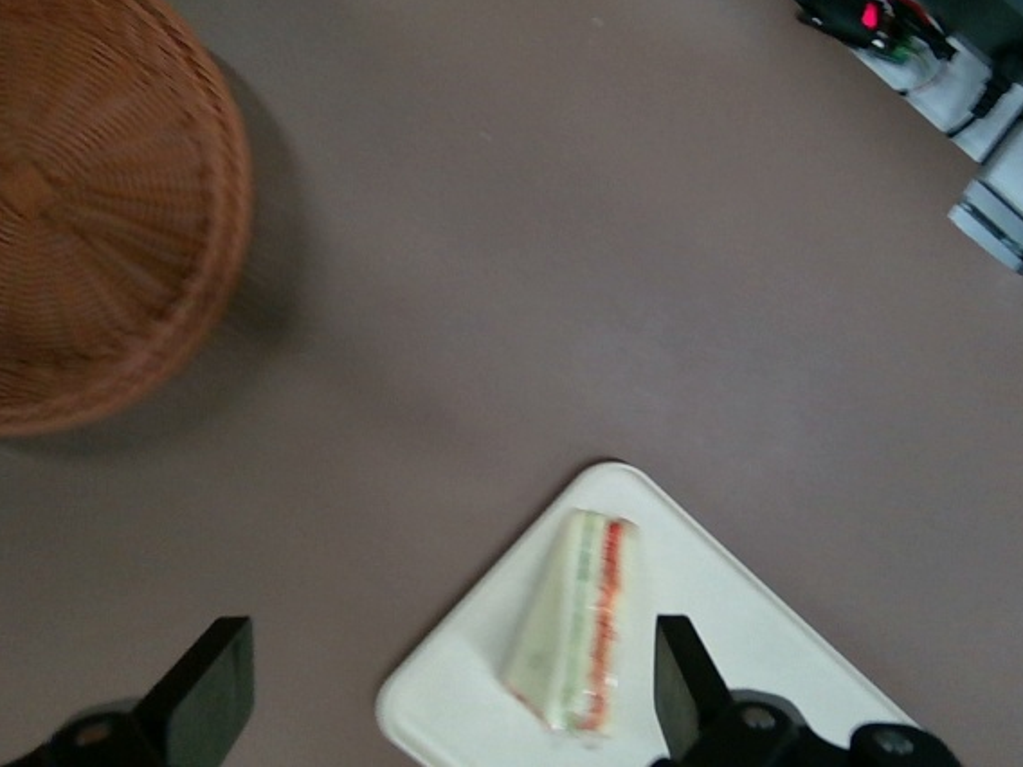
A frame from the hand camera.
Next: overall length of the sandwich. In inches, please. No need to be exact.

about 6 inches

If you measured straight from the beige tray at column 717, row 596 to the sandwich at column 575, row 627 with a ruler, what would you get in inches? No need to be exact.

about 5 inches

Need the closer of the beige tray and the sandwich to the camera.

the sandwich

